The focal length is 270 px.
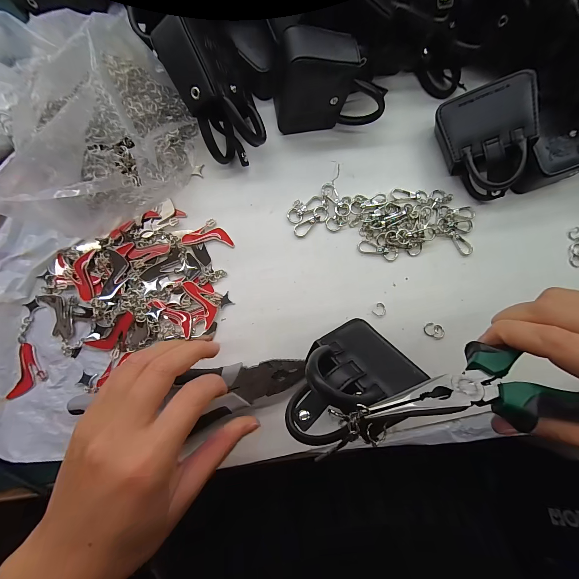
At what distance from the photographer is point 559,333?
0.139m

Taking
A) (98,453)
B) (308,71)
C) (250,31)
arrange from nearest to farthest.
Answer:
(98,453), (308,71), (250,31)

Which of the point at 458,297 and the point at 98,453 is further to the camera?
the point at 458,297

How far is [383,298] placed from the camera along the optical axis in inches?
10.30

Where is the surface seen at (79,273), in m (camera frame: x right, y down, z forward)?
(-0.188, -0.014, 0.241)

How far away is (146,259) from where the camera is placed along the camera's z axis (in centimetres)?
24.8

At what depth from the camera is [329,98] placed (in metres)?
0.247

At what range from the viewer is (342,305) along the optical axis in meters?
0.259

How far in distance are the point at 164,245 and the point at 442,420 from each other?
305mm

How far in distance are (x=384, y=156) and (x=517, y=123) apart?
0.111 metres

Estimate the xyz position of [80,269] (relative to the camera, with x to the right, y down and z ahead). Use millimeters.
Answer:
(-188, -18, 242)

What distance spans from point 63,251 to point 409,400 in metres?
0.303

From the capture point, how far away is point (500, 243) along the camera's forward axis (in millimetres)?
278

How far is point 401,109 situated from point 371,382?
0.948ft

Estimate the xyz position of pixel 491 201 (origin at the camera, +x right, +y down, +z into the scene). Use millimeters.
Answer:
(215, -93, 286)

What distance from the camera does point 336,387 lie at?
0.172 meters

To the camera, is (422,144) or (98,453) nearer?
(98,453)

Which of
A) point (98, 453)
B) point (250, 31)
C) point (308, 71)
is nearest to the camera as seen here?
point (98, 453)

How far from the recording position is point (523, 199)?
28.5 centimetres

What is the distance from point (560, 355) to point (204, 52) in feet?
0.978

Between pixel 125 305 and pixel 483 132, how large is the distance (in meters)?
0.358

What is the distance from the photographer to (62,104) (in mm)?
228
